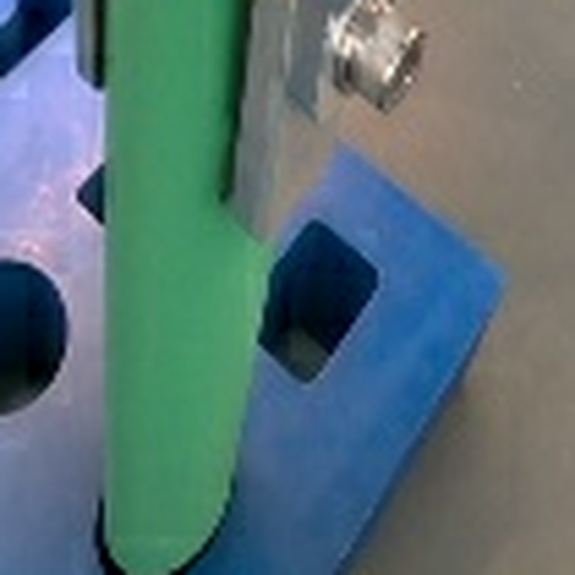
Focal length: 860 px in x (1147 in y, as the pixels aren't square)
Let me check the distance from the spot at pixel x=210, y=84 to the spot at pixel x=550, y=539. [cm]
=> 22.3
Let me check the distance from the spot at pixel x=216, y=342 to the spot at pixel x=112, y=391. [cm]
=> 3.1
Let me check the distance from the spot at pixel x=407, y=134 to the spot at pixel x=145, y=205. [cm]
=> 25.2
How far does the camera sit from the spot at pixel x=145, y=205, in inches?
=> 5.8
